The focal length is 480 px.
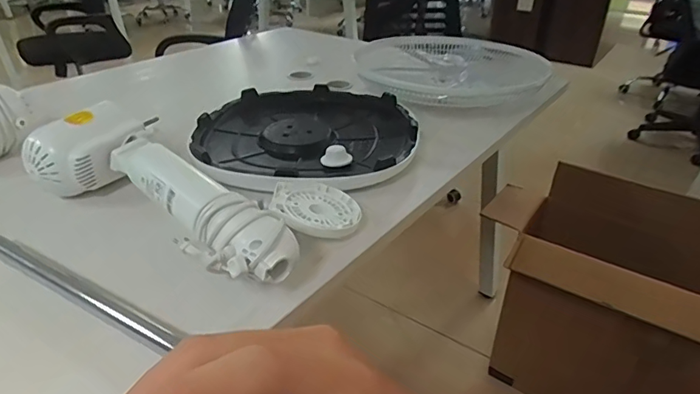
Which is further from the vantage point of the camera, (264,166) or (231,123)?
(231,123)

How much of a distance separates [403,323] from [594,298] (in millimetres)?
696

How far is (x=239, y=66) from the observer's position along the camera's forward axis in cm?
167.5

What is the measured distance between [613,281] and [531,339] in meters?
0.31

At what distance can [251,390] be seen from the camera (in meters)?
0.13

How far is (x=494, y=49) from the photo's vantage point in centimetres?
124.8

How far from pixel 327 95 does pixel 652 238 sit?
814mm

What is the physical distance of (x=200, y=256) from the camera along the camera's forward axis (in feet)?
1.76

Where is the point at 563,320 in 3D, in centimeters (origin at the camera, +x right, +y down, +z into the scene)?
(51.6, 29.7, 116.8)

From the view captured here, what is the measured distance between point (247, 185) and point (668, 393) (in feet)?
3.49

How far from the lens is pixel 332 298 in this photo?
5.346 feet

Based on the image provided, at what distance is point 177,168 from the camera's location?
2.202ft

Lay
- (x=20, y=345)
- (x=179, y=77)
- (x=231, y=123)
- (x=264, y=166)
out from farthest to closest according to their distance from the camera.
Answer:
(x=179, y=77) → (x=231, y=123) → (x=264, y=166) → (x=20, y=345)

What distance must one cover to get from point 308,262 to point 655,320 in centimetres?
76.7

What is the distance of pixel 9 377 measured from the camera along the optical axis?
455 millimetres

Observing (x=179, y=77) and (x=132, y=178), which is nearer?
(x=132, y=178)

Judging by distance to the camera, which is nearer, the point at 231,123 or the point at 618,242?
the point at 231,123

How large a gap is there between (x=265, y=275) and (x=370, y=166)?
327 mm

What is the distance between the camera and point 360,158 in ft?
2.63

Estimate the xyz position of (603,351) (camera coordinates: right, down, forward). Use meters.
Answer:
(0.604, 0.368, 1.151)

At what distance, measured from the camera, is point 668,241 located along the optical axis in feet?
3.64

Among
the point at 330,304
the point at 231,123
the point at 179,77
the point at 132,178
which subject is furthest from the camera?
the point at 179,77

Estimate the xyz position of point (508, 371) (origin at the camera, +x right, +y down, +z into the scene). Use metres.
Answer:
(0.436, 0.482, 1.333)
